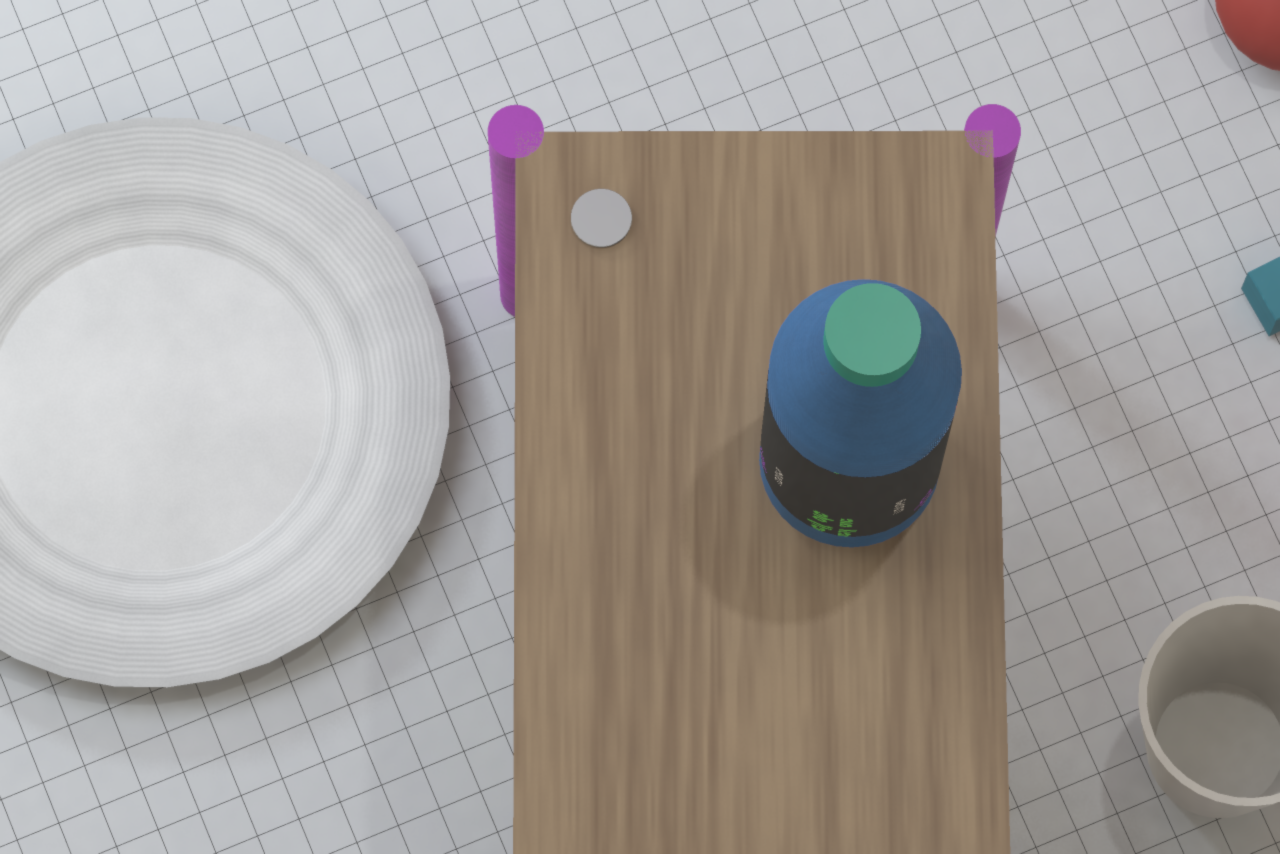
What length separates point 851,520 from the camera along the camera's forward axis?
161.7cm

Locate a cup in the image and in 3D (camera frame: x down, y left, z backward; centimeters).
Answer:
[1216,707], at (10.6, -21.8, -183.3)

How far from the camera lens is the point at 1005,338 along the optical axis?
1.875 meters

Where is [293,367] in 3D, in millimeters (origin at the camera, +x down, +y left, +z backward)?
(-23, 134, -1867)

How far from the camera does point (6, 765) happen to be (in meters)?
1.828

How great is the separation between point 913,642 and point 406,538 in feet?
0.873

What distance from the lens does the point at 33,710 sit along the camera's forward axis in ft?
6.017

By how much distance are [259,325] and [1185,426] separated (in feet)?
1.181

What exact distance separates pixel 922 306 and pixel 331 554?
36.2 centimetres

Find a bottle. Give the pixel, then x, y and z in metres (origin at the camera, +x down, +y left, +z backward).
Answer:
[858,412], at (-0.005, -0.069, -1.532)

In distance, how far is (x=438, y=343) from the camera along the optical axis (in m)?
1.857

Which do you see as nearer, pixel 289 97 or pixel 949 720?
pixel 949 720

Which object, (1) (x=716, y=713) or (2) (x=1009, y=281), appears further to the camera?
(2) (x=1009, y=281)

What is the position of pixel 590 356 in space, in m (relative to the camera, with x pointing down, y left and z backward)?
(-0.024, 0.017, -1.670)

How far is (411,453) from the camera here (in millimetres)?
1847

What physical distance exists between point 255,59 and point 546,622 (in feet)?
1.166

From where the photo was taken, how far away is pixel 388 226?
1.869 metres

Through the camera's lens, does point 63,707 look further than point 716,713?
Yes

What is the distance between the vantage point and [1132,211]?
1890mm
